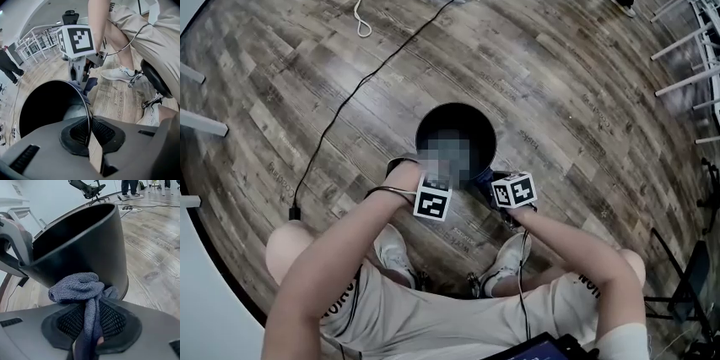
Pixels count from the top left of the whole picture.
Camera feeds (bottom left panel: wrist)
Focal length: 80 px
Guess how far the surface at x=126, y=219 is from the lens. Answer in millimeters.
546 mm
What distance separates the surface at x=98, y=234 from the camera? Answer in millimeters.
75 mm
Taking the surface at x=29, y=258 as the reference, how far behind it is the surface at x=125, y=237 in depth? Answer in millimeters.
299 mm
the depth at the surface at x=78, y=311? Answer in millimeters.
84 mm
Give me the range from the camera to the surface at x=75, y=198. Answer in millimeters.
2262 mm
